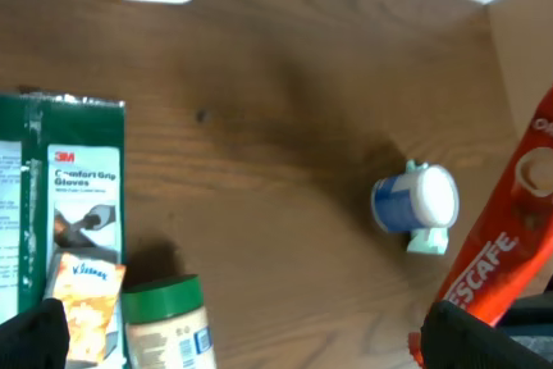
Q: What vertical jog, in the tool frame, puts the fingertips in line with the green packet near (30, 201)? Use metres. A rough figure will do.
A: down: 0.09
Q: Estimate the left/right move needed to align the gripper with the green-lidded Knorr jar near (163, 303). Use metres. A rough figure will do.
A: left: 0.06
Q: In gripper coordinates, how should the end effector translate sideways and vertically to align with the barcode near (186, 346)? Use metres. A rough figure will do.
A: left: 0.05, then down: 0.19
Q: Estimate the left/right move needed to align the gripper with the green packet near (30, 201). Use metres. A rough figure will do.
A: left: 0.17
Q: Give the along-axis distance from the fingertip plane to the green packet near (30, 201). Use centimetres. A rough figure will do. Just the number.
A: 21
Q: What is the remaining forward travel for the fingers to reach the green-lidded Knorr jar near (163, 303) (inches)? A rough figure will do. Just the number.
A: 7
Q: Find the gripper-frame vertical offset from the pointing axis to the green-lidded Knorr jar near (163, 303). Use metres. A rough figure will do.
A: down: 0.16
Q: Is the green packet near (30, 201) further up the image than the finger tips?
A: yes
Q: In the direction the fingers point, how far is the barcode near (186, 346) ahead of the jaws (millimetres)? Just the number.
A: 158
